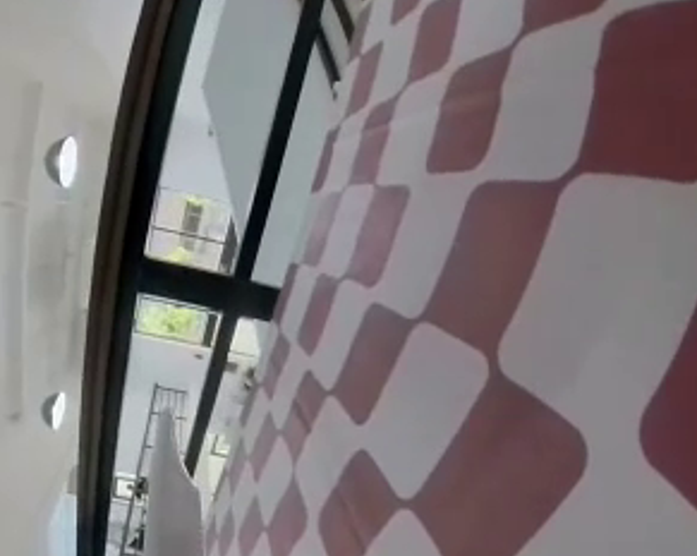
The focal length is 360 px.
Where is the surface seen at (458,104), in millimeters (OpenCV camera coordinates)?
(79, -119, 269)

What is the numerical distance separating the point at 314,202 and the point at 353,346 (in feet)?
0.815

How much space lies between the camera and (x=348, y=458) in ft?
0.826

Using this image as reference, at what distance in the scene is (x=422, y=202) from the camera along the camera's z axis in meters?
0.279

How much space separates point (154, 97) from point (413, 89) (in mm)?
373

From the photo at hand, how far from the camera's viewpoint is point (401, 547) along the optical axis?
17.3cm

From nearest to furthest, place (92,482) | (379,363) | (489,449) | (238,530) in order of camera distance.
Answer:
(489,449)
(379,363)
(238,530)
(92,482)

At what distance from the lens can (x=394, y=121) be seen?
35.2 centimetres

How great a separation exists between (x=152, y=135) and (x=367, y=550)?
0.573m

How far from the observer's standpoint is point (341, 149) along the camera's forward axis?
456mm

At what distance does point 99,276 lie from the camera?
19.03 inches

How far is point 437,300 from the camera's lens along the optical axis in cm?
23.4

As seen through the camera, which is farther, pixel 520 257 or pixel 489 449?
pixel 520 257

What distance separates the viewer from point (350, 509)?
224 mm

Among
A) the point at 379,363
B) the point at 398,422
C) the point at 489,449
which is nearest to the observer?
the point at 489,449

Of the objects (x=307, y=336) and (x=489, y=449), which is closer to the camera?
(x=489, y=449)

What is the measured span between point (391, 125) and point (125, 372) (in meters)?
0.539

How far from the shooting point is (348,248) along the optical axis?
37.1 centimetres

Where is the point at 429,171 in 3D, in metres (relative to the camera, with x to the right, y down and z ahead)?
(0.058, -0.075, 0.281)

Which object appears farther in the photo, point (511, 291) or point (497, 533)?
point (511, 291)

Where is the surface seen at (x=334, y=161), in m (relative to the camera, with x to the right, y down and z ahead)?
(-0.013, -0.141, 0.471)

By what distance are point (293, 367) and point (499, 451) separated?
0.281m

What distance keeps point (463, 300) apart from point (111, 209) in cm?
49.8
